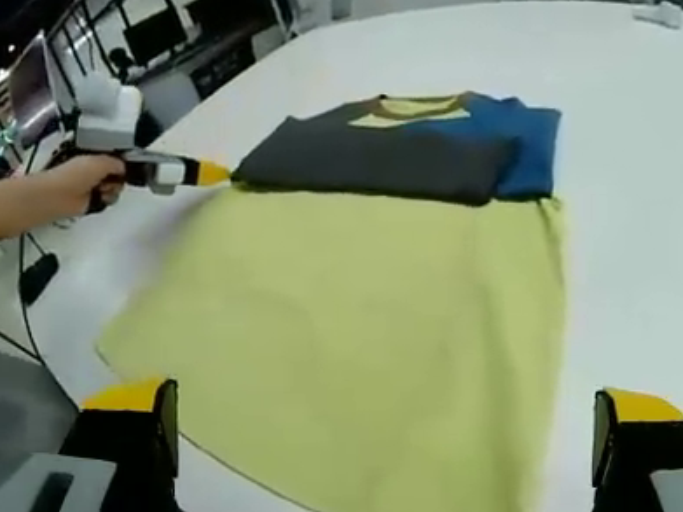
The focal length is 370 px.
Operator: Who's farther from the camera here, the surface at (421, 287) or the surface at (250, 207)?
Robot: the surface at (250, 207)
Operator: Of the two, the surface at (641, 69) and the surface at (400, 455), which one is farther back?
Robot: the surface at (641, 69)
Operator: Depth estimate for the surface at (130, 34), please. A rough figure will do. Write numbers in words.
Robot: two hundred five centimetres
Operator: Could you check which is nearer to the camera, the surface at (301, 53) or the surface at (93, 121)?
Robot: the surface at (93, 121)
